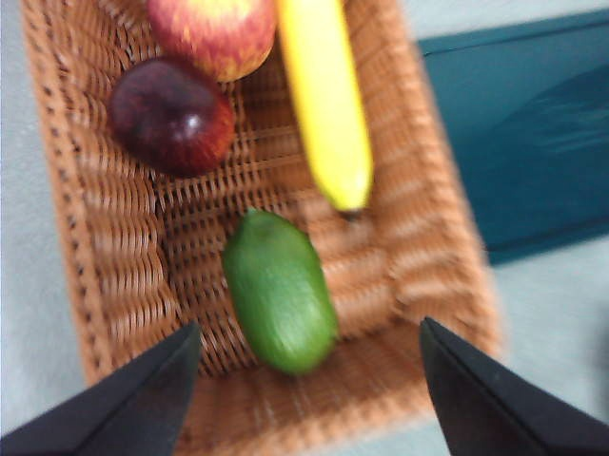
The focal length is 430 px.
- If the dark red-purple fruit at (170,116) rolls and bumps the avocado at (280,291), does the avocado at (280,291) get pushed right or left as the camera sees it?
= right
- Would it be wrong to deny that the avocado at (280,291) is to the left of the dark red-purple fruit at (170,116), from the camera's perspective?
= no
- In a top-bottom mirrored copy of this photo, which side shows the wicker basket at (75,237), left or right?
= left
- If a strip of tape covers one side edge of the picture far enough to hide the banana at (326,105) but not the red apple at (213,30), which edge is it on: left or right?
= right
- Drawing a vertical line through the banana at (326,105), how many of the red apple at (213,30) and the banana at (326,105) lie strictly to its left in the picture: none or one?
= one
